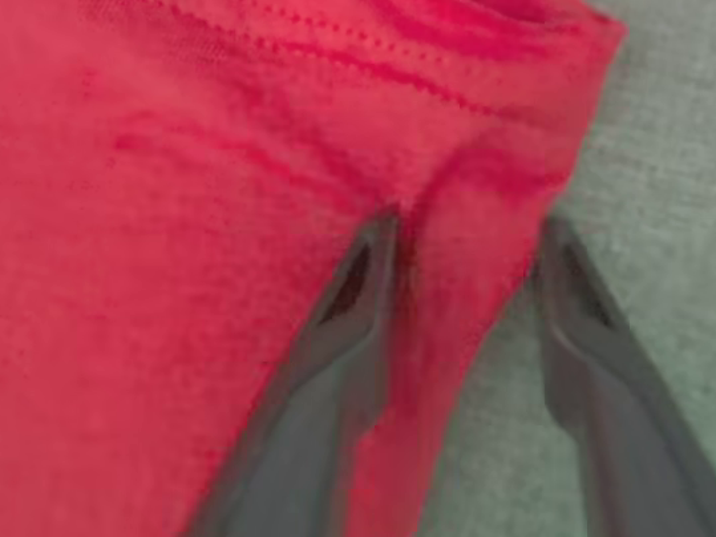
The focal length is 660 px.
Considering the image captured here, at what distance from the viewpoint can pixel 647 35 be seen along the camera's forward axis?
9.0 cm

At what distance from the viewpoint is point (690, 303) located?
94 millimetres

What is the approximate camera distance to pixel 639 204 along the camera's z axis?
91 mm

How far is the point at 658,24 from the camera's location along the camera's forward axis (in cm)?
9.1

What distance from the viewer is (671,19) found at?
0.091 m

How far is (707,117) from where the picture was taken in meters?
0.091
